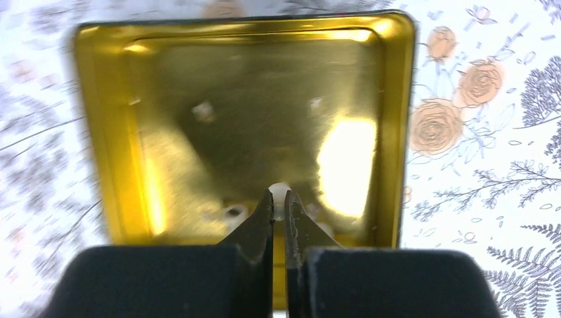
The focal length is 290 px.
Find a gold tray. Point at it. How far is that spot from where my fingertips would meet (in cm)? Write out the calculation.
Where the fingertips would meet: at (281, 197), depth ≈ 14.9 cm
Gold tray: at (238, 105), depth ≈ 19.3 cm
Ahead = object depth − fingertip depth = 19.3 − 14.9 = 4.4 cm
Right of the fingertips ≈ -2.9 cm
Down from the fingertips ≈ -5.6 cm
Total distance = √(ahead² + right² + down²) = √(4.4² + (-2.9)² + (-5.6)²) = 7.7 cm
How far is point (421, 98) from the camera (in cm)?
19.4
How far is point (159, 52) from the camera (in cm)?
18.5
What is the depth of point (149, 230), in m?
0.22
